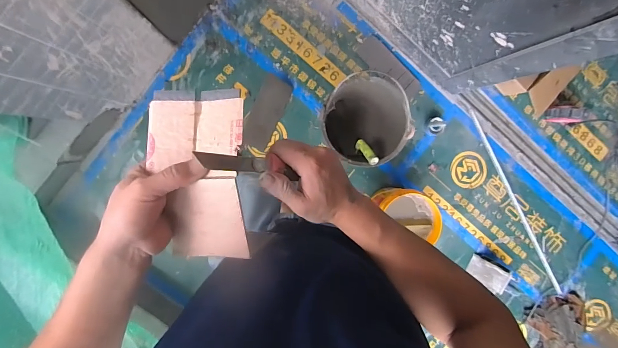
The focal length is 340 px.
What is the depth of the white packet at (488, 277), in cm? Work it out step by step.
Endpoints: (469, 261), (506, 286)
Physical span ≈ 20.1 cm
Apparent span = sqrt((506 - 469)^2 + (286 - 261)^2) = 45 px
Distance = focal length * physical span / apparent span = 340 * 20.1 / 45 = 151.9 cm
